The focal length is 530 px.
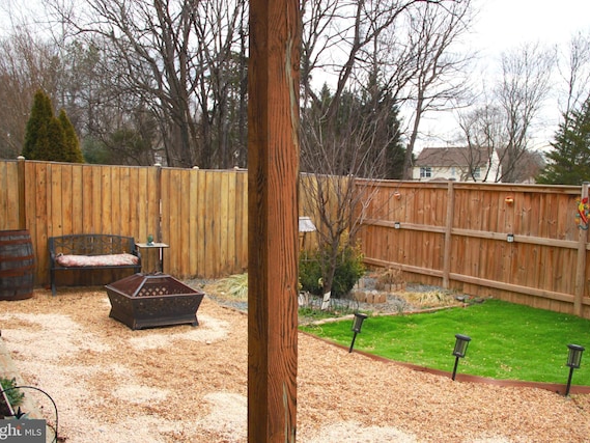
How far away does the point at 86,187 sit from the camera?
737 centimetres

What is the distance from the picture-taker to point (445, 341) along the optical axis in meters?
5.50

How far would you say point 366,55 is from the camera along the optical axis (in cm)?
1368

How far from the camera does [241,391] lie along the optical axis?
378 centimetres

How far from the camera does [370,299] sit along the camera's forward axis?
7257 millimetres

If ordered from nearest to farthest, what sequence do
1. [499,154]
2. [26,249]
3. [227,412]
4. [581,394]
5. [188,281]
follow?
[227,412], [581,394], [26,249], [188,281], [499,154]

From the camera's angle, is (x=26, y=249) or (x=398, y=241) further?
(x=398, y=241)

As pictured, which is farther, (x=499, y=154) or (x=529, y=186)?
(x=499, y=154)

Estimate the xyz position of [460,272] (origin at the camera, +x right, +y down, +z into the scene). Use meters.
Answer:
(2.53, 0.78, 7.99)

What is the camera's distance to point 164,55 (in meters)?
13.0

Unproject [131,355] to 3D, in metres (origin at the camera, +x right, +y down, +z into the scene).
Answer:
(-1.40, 1.15, 4.54)

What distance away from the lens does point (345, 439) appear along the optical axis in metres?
3.10

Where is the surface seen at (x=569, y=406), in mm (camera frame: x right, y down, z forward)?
(2013, 1352, 3816)

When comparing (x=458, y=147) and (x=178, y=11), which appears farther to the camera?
(x=458, y=147)

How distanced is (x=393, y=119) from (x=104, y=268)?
35.2 feet

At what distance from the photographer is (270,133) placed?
1.39 meters

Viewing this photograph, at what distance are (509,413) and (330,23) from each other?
11.5 meters

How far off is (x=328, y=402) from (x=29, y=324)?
11.2 feet

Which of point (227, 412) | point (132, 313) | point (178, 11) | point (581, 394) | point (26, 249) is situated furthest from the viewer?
point (178, 11)

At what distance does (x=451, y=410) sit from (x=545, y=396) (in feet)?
2.94

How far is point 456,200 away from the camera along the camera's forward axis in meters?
8.01

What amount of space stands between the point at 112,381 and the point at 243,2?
10.3 meters

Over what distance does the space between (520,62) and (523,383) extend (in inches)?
624
